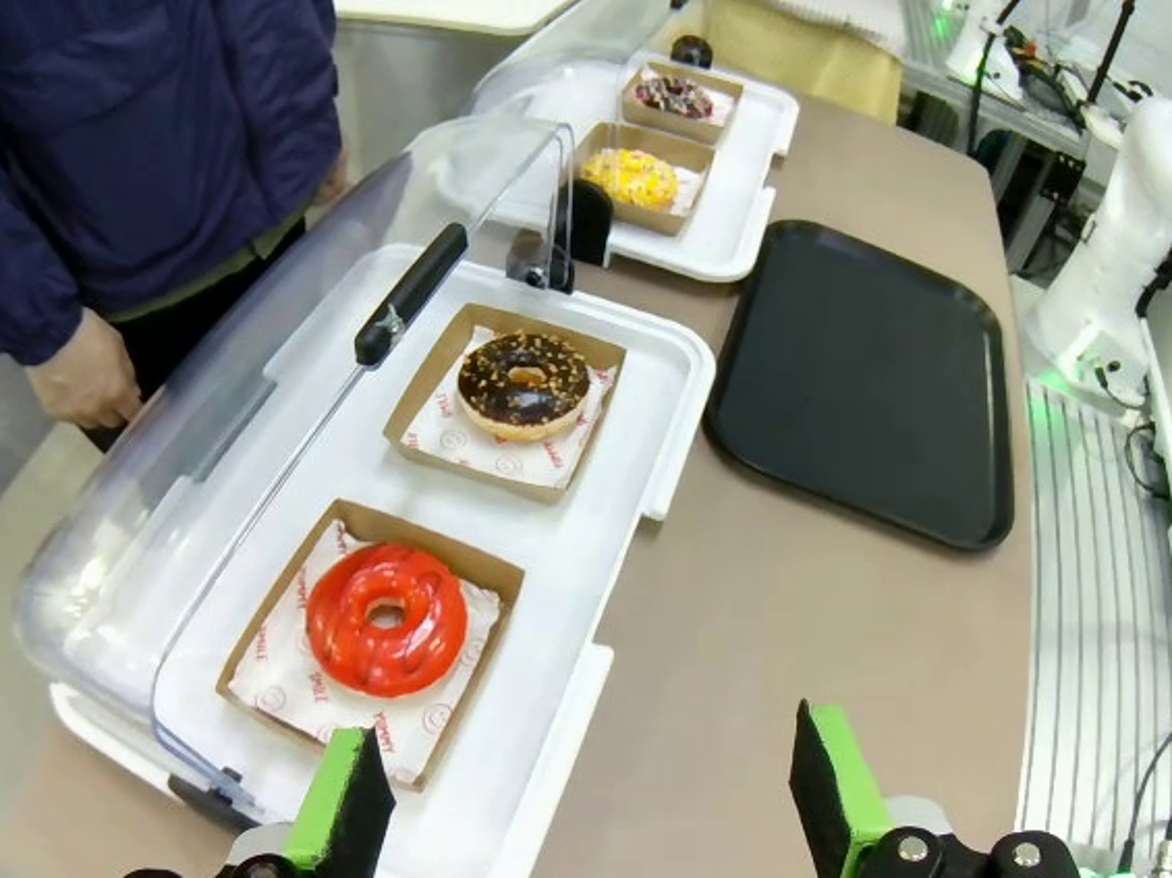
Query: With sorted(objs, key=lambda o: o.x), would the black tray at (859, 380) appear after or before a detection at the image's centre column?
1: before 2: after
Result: 2
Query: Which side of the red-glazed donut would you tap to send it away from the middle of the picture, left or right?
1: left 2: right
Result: 2
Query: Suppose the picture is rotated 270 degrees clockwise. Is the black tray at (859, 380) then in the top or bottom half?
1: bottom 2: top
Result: 2
